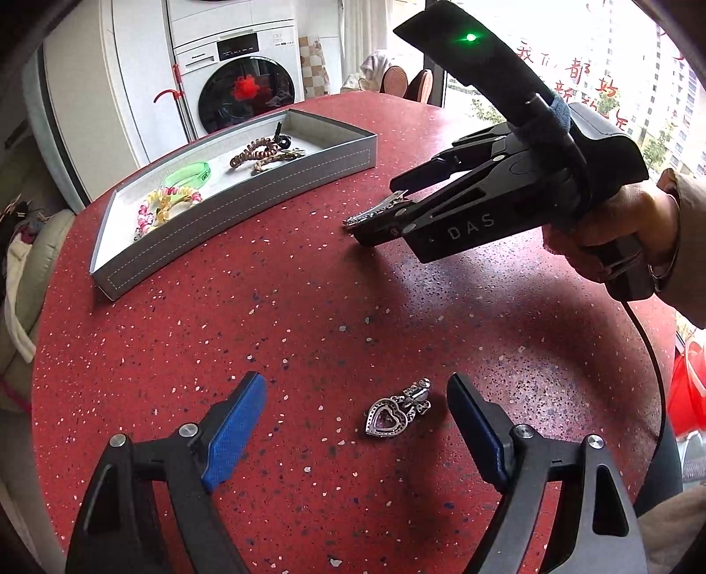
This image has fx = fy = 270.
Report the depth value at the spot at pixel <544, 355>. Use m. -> 0.130 m.
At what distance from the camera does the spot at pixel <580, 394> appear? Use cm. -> 11.2 cm.
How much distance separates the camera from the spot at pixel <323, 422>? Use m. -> 0.118 m.
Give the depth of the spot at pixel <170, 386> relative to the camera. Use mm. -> 127 mm.
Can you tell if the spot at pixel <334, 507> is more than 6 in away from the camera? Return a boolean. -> False
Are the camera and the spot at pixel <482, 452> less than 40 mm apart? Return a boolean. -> False
